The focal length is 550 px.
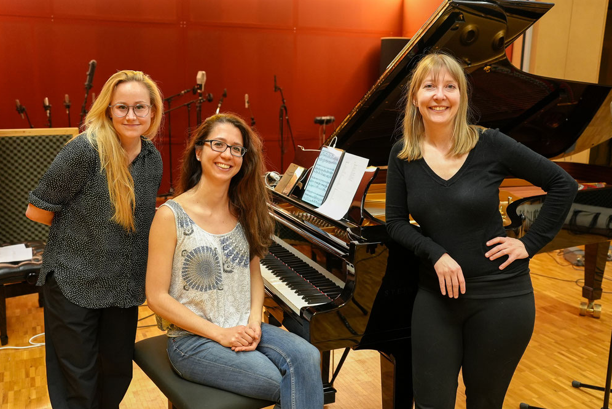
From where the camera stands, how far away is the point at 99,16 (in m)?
6.91

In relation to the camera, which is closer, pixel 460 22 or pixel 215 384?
pixel 215 384

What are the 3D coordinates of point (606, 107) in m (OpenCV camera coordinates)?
(1.92, -0.62, 3.50)

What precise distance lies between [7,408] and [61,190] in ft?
5.37

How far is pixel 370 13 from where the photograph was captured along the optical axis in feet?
27.5

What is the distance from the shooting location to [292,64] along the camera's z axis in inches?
317

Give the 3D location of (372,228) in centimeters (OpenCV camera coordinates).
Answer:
(25, 9, 208)

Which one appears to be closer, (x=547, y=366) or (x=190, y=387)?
(x=190, y=387)

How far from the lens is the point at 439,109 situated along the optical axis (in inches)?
72.7

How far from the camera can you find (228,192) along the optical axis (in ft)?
6.82

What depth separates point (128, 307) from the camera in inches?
79.4

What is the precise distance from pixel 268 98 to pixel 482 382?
21.8ft

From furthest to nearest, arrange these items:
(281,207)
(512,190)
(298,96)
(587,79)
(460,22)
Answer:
(298,96), (587,79), (512,190), (281,207), (460,22)

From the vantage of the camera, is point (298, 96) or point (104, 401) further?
point (298, 96)

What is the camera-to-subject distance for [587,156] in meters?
6.52

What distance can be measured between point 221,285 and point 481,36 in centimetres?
158

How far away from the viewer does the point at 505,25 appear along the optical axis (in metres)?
2.41

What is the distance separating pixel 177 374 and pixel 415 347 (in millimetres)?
835

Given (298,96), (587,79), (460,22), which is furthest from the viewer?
(298,96)

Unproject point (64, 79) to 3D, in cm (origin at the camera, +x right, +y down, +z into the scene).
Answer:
(-306, -159, 690)

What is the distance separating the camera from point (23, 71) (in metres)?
6.73

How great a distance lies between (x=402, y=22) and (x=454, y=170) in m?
7.37

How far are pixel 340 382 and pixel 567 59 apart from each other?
5150 mm
